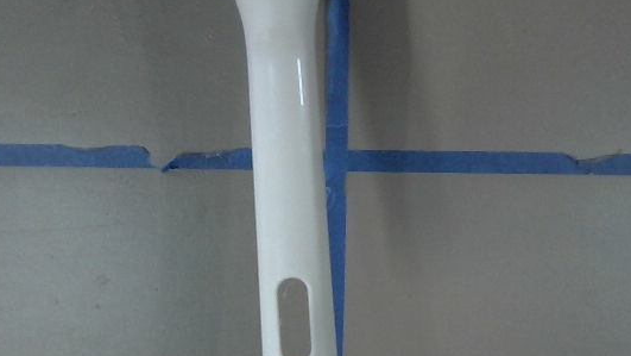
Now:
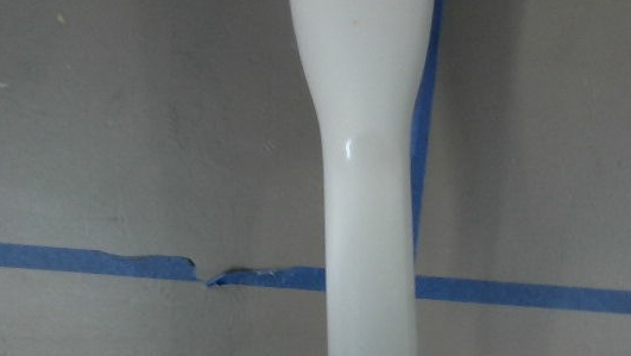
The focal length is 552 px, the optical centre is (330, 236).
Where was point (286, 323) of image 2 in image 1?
[236, 202]
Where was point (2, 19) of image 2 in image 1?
out of view
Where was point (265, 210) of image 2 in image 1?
[207, 96]
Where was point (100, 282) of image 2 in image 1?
[65, 174]
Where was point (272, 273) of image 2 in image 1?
[219, 155]
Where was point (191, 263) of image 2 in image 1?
[146, 151]
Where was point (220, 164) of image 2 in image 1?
[163, 56]
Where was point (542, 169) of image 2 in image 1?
[453, 41]
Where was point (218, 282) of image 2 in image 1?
[171, 167]
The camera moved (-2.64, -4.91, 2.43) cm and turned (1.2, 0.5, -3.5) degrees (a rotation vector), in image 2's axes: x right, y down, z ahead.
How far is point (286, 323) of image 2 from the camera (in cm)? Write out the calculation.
In image 1: (236, 202)
Lens distortion: small
With the camera's turn undone = (236, 202) rotated by (-1.2, -0.5, 3.5) degrees = (233, 208)
Disparity in y = 208 - 323 = -115 px
Pixels from centre = 208 - 236 = -28 px
Depth = (focal length * move down - pixels from centre * move ahead) / disparity = (552 * (-4.91) - (-28) * 2.43) / (-115) = (-2710.32 - (-68.04)) / (-115) = -2642.28 / (-115) = 23.0 cm
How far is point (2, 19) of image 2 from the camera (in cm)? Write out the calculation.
In image 1: out of view, so can't triangulate
Depth by eye: about 20.1 cm
